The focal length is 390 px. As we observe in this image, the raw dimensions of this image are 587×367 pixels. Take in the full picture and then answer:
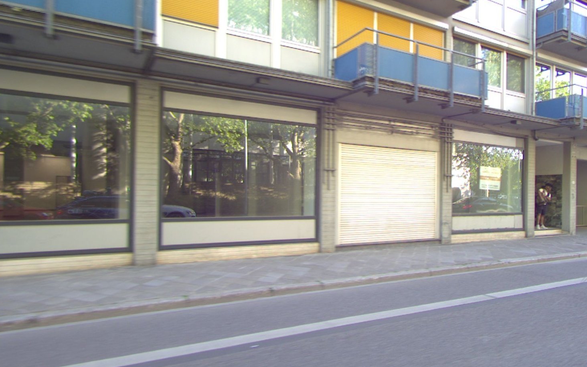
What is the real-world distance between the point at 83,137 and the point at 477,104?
14.4 metres

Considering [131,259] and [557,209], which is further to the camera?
[557,209]

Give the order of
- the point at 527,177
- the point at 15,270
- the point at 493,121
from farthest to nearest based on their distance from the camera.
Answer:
the point at 527,177
the point at 493,121
the point at 15,270

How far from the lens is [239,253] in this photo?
862 cm

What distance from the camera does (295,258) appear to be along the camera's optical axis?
8424mm

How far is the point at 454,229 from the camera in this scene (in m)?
11.5

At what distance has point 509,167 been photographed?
13.4m

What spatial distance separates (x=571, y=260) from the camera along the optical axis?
8937 mm

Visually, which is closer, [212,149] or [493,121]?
[493,121]

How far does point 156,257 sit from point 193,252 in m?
0.69

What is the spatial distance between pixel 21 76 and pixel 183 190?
14850 mm

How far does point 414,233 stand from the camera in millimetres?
10821

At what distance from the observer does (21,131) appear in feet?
49.3

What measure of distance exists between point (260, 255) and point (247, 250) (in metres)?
0.31

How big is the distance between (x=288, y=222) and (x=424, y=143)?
4706 millimetres

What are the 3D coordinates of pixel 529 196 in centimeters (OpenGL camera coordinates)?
(811, -42, -1292)

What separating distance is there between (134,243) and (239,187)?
23.7 ft

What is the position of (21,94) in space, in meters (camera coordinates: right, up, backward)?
(-4.61, 1.45, -7.17)

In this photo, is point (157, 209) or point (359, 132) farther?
point (359, 132)

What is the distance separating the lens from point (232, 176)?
15693 mm

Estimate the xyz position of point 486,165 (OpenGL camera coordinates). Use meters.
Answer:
(6.18, 0.56, -12.18)

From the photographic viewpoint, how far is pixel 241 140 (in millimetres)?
14736

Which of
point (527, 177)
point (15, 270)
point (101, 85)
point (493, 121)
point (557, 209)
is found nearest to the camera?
point (15, 270)
